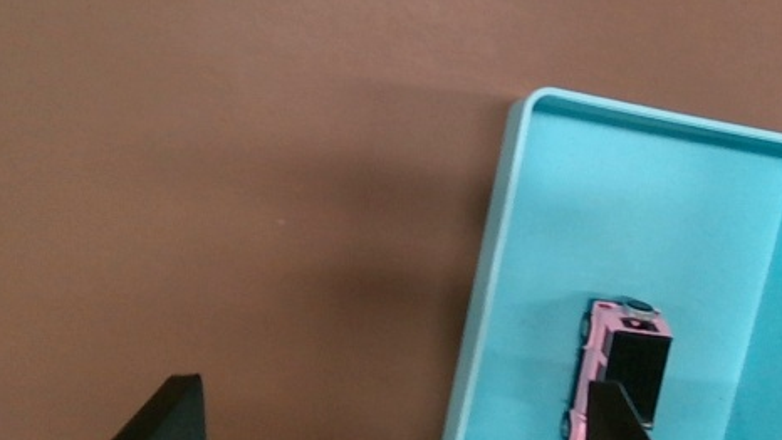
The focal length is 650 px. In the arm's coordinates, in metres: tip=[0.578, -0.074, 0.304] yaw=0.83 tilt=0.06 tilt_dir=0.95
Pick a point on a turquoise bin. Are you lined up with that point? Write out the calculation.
Turquoise bin: at (750, 232)
Going straight down, the gripper lands at: (398, 197)
Gap right in the image ≈ 0.266 m
Gap up in the image ≈ -0.033 m
Image right, in the arm's axes = (cos(yaw), sin(yaw)) = (cos(0.83), sin(0.83)) = (0.675, 0.738)
Image up, in the arm's axes = (-sin(yaw), cos(yaw)) = (-0.738, 0.675)
Move = gap right × image right + gap up × image up = 0.266 × (0.675, 0.738) + (-0.033) × (-0.738, 0.675) = (0.204, 0.174) m
Goal = tip + move = (0.578, -0.074) + (0.204, 0.174) = (0.782, 0.100) m
Distance to move = √(0.204² + 0.174²) = 0.268 m
Lined up (within 0.02 m)? 0.268 ≥ 0.02, so no
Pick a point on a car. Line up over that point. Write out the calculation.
Car: at (625, 330)
Going straight down, the gripper lands at: (398, 197)
Gap right in the image ≈ 0.152 m
Gap up in the image ≈ -0.087 m
Image right, in the arm's axes = (cos(yaw), sin(yaw)) = (cos(0.83), sin(0.83)) = (0.675, 0.738)
Image up, in the arm's axes = (-sin(yaw), cos(yaw)) = (-0.738, 0.675)
Move = gap right × image right + gap up × image up = 0.152 × (0.675, 0.738) + (-0.087) × (-0.738, 0.675) = (0.167, 0.053) m
Goal = tip + move = (0.578, -0.074) + (0.167, 0.053) = (0.745, -0.021) m
Distance to move = √(0.167² + 0.053²) = 0.175 m
Lined up already (within 0.02 m)? 0.175 ≥ 0.02, so no
